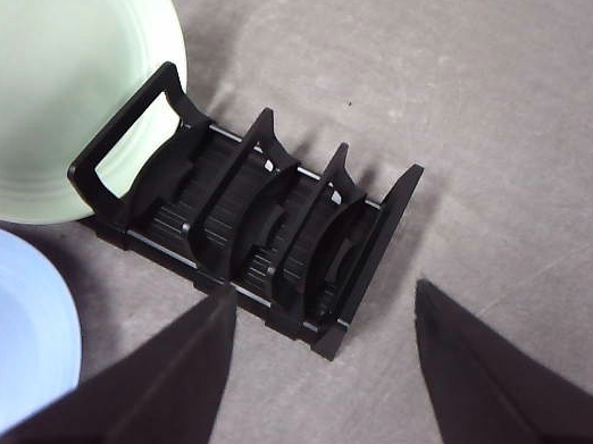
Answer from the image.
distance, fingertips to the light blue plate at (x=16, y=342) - 27.5 cm.
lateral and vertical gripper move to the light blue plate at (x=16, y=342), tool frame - 18.7 cm left; 13.5 cm down.
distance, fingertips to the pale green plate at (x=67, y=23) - 30.1 cm.
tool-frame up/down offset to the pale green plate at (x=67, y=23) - 4.3 cm up.
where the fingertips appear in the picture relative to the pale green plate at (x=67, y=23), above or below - Below.
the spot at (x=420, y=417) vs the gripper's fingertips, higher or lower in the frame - Lower.
